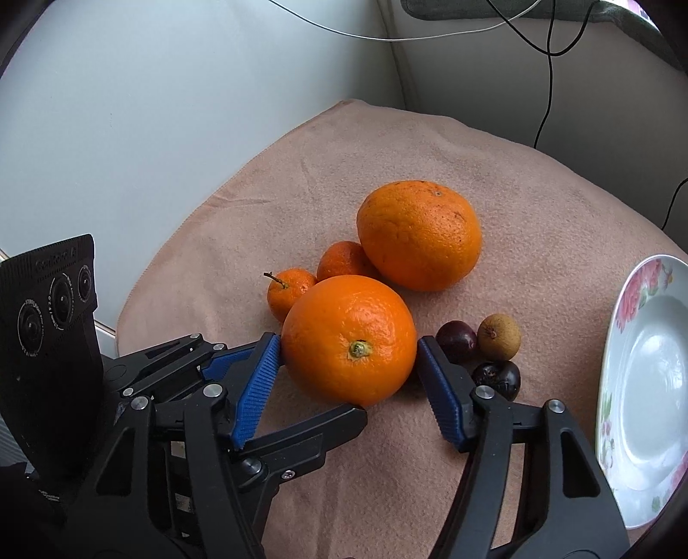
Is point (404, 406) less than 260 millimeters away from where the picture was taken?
Yes.

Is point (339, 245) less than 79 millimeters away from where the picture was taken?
No.

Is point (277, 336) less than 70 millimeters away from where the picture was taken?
No.

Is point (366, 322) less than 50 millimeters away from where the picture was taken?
No.

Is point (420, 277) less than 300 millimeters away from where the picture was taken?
Yes.

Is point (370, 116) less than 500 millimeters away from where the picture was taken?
Yes.

